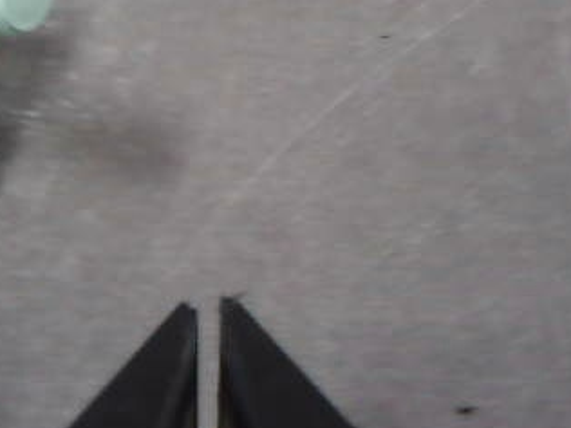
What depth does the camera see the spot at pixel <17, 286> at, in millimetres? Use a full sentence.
Measured from the camera, the spot at pixel <17, 286> is 286 mm away.
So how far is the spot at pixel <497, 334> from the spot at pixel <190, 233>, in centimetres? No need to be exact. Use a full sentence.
The segment joining the spot at pixel <497, 334> and the spot at pixel <190, 233> has a length of 11 cm.
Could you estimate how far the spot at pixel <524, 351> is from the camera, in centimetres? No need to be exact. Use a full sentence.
The spot at pixel <524, 351> appears at a camera distance of 28 cm.
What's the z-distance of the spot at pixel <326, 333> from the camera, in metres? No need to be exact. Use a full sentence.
Looking through the camera, the spot at pixel <326, 333> is about 0.28 m away.
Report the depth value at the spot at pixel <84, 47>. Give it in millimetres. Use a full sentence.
From the viewpoint of this photo, the spot at pixel <84, 47> is 423 mm away.
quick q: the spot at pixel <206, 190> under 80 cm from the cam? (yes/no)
Yes
